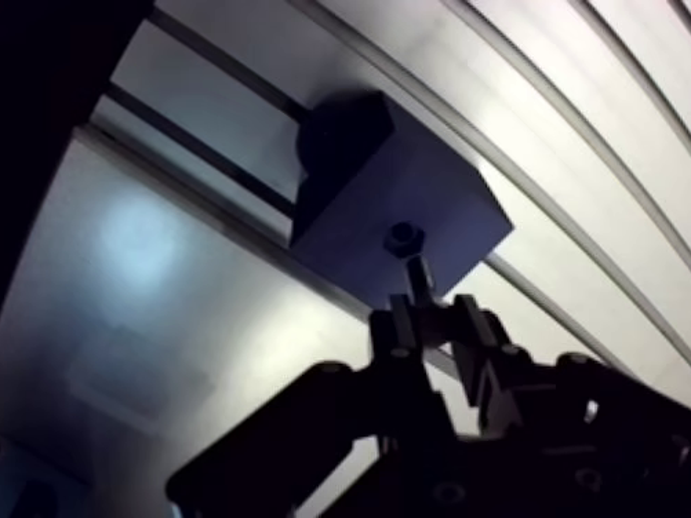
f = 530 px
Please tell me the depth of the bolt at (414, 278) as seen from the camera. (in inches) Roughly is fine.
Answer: Somewhere near 8 in.
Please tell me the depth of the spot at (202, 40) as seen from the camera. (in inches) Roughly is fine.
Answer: Somewhere near 10 in.
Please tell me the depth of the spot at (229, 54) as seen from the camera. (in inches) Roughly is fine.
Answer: Somewhere near 10 in.
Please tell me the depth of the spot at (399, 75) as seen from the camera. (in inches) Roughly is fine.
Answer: Somewhere near 11 in.
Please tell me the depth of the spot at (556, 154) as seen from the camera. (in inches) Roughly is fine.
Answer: Somewhere near 11 in.
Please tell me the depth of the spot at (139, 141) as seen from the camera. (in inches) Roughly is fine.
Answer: Somewhere near 11 in.
